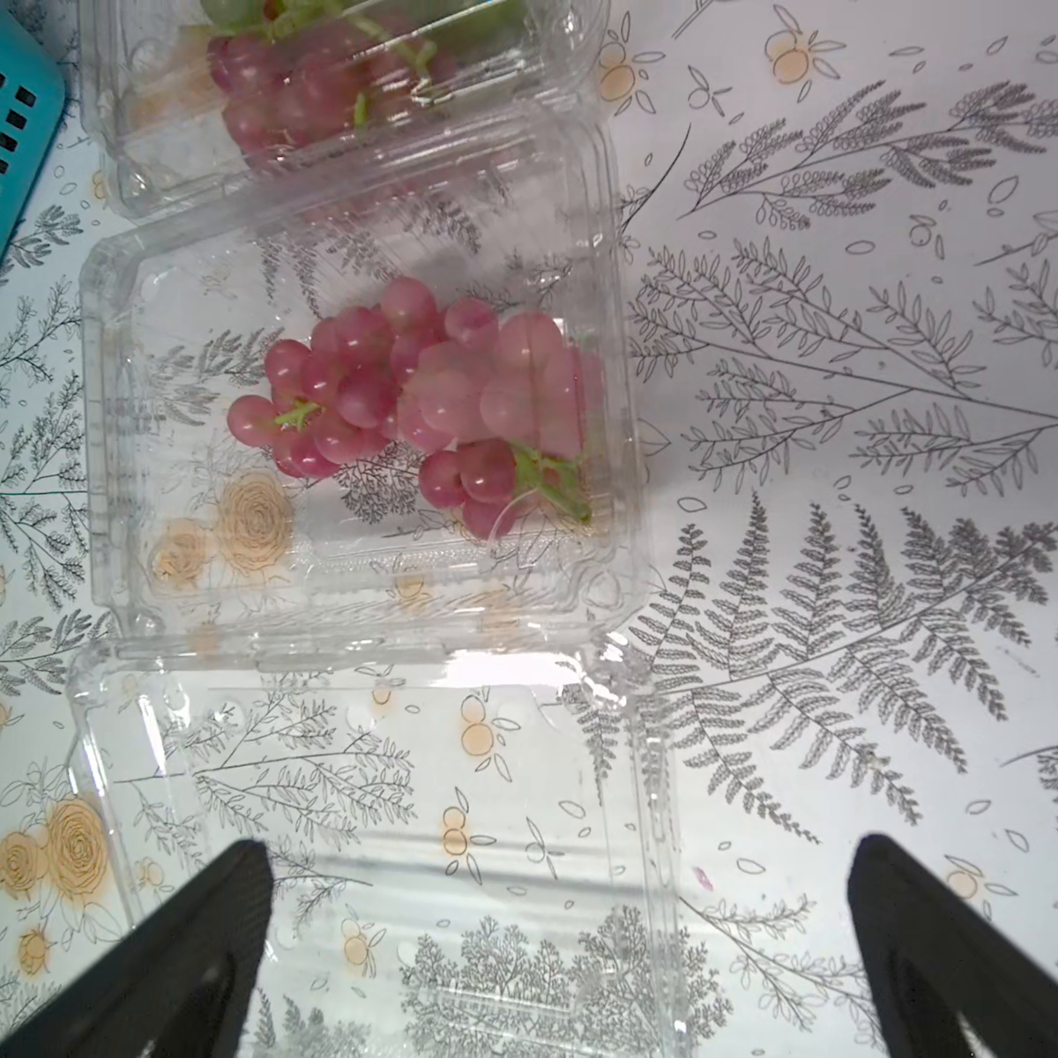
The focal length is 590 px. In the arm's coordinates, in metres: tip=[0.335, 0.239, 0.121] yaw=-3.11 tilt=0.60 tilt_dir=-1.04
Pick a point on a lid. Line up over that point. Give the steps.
Lid: at (254, 63)
Going straight down, the gripper lands at: (658, 715)
Gap right in the image ≈ -0.127 m
Gap up in the image ≈ 0.203 m
Image right, in the arm's axes = (cos(yaw), sin(yaw)) = (cos(-3.11), sin(-3.11)) = (-1.000, -0.032)
Image up, in the arm's axes = (-sin(yaw), cos(yaw)) = (0.032, -1.000)
Move = gap right · image right + gap up · image up = -0.127 · (-1.000, -0.032) + 0.203 · (0.032, -1.000) = (0.133, -0.199) m
New position = tip + move = (0.335, 0.239) + (0.133, -0.199) = (0.468, 0.040) m
Distance to move = √(0.133² + (-0.199)²) = 0.239 m
Lined up to begin with (within 0.02 m)? 0.239 ≥ 0.02, so no
